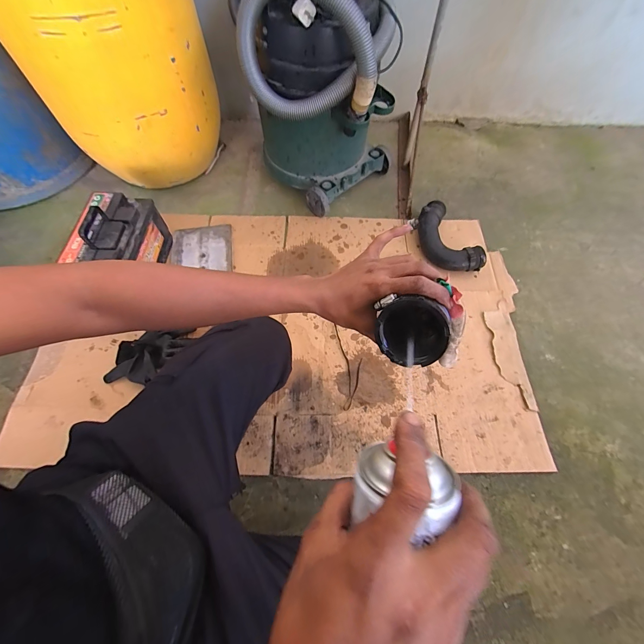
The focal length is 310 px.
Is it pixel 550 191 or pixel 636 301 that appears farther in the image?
pixel 550 191

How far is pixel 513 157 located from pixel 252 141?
3.387 feet

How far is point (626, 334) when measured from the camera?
2.848 ft

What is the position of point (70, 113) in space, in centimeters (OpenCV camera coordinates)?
(-66.0, -54.6, 80.1)

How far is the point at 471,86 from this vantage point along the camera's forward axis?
1219mm

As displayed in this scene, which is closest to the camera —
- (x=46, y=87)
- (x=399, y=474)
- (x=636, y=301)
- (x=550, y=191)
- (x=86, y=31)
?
(x=399, y=474)

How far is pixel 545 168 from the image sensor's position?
1174 mm

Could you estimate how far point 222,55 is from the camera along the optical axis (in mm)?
1132

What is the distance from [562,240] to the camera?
101.4 centimetres

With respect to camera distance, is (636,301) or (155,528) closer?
(155,528)

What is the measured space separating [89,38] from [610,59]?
167.0 cm

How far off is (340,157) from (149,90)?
1.781ft

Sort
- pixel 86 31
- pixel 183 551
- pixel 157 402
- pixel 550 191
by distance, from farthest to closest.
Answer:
pixel 550 191
pixel 86 31
pixel 157 402
pixel 183 551

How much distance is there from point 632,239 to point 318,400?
3.872 ft

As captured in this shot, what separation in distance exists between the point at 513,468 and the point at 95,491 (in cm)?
80.9

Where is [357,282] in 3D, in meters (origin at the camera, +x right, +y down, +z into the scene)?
(0.043, -0.048, 0.372)

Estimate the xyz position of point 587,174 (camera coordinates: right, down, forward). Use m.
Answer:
(1.030, -0.571, 1.185)

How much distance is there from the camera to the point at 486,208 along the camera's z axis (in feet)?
3.579

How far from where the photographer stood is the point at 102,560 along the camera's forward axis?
30.7cm

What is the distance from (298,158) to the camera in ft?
3.110

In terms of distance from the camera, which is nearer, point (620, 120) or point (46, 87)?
point (46, 87)

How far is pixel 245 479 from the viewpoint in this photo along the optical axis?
706 millimetres

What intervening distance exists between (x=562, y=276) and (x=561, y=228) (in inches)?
7.87
